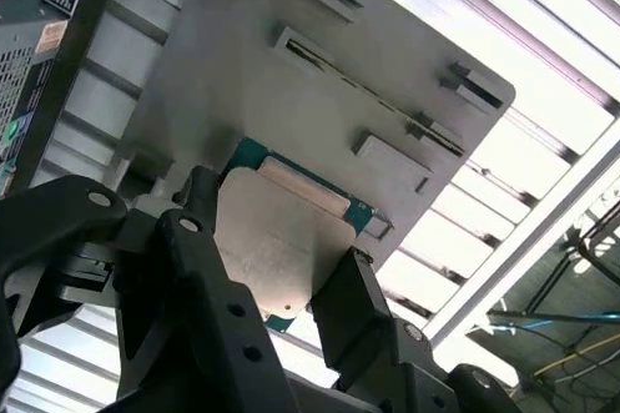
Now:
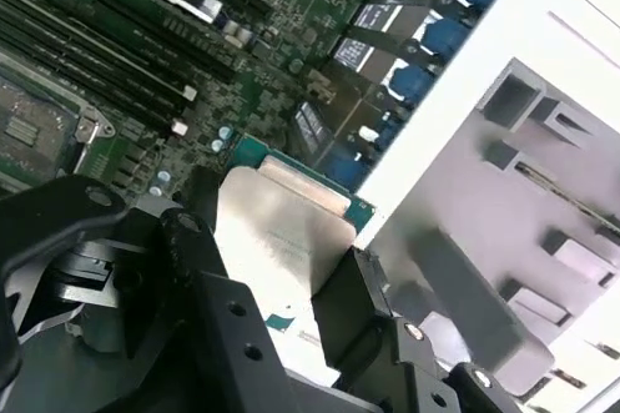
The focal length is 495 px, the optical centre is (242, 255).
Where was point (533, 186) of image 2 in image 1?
[327, 77]
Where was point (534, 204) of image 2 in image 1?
[332, 98]
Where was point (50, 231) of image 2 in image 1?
on the gripper
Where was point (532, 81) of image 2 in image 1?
out of view
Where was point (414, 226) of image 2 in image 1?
[205, 125]
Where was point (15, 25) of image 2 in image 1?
out of view
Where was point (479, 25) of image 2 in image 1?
out of view
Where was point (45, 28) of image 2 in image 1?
out of view
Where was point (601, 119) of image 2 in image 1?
out of view
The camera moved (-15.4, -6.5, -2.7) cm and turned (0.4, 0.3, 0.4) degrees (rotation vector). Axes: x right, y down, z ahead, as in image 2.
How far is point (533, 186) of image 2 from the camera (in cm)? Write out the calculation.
Same point in image 1: (327, 77)
Lens distortion: small
Without the rotation = (327, 77) rotated by (-0.4, -0.3, -0.4) degrees = (323, 80)
Shift in x = 323 − 533 = -210 px
Pixels from centre = 323 − 242 = 81 px
Depth = (focal length × move right − pixels from centre × move ahead) / shift = (495 × (-15.4) − 81 × (-2.7)) / (-210) = (-7623 − (-218.7)) / (-210) = -7404.3 / (-210) = 35.3 cm
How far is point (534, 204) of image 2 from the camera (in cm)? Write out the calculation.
Same point in image 1: (332, 98)
Lens distortion: small
Without the rotation = (332, 98) rotated by (-0.4, -0.3, -0.4) degrees = (328, 101)
Shift in x = 328 − 534 = -206 px
Pixels from centre = 328 − 242 = 86 px
Depth = (focal length × move right − pixels from centre × move ahead) / shift = (495 × (-15.4) − 86 × (-2.7)) / (-206) = (-7623 − (-232.2)) / (-206) = -7390.8 / (-206) = 35.9 cm
